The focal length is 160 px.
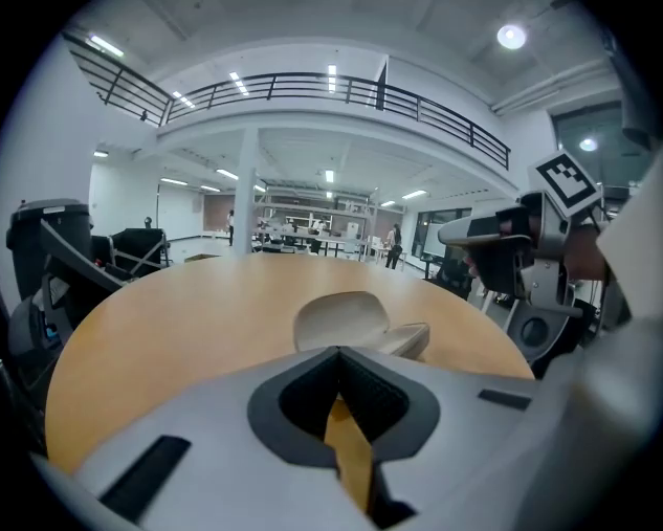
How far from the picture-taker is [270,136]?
208.4 cm

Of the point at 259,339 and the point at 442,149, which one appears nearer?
the point at 259,339

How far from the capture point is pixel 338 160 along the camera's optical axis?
333.6cm

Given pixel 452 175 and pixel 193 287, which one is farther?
pixel 452 175

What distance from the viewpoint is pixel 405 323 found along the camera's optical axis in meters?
0.29

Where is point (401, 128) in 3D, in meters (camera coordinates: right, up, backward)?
(1.024, 2.040, -1.796)

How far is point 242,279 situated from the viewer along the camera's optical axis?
42.3 centimetres

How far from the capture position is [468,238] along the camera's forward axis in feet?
0.46

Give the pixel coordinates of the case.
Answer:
[358, 325]

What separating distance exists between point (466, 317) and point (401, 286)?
0.766ft

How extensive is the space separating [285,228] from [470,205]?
4893 mm

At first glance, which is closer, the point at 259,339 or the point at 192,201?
the point at 259,339

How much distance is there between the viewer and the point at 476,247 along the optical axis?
0.477 feet

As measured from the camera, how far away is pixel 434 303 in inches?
15.46

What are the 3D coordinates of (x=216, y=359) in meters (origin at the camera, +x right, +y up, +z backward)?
(-0.143, -0.116, -0.154)

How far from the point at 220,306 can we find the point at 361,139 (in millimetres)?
2743

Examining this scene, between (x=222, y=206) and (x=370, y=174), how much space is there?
4.73 m

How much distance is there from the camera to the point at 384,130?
183.5cm
